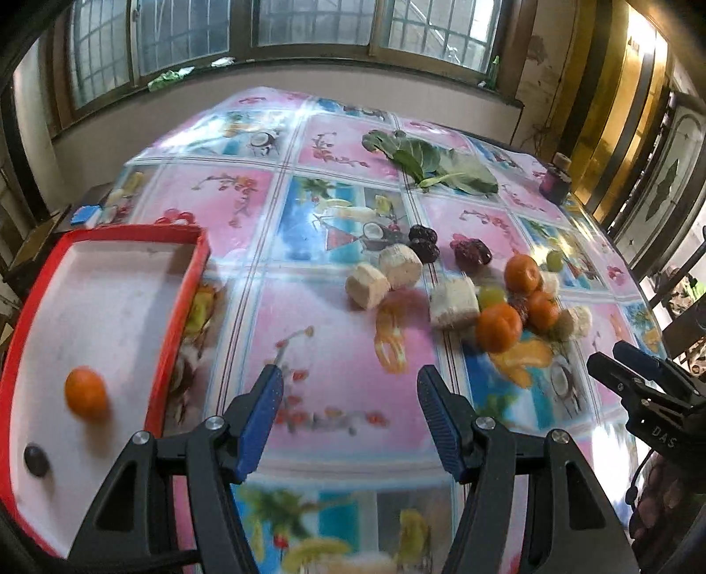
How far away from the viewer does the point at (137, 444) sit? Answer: 2.2 inches
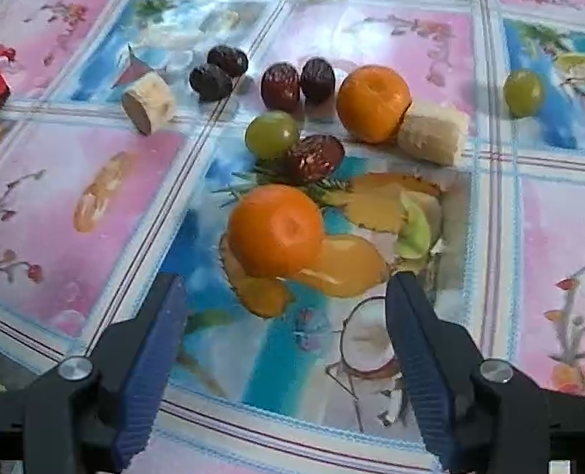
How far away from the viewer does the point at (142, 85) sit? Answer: 8.9 inches
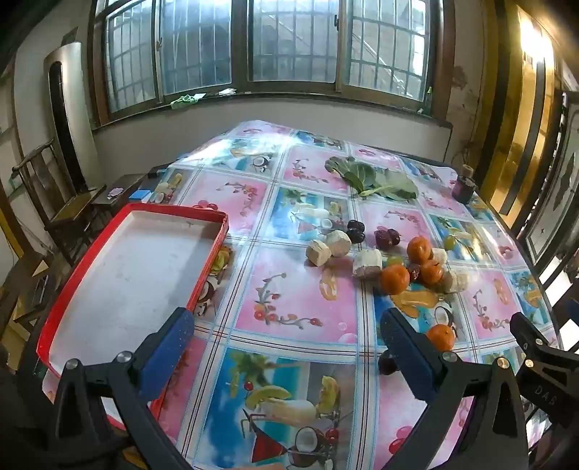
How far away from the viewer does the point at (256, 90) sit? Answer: 45.8 inches
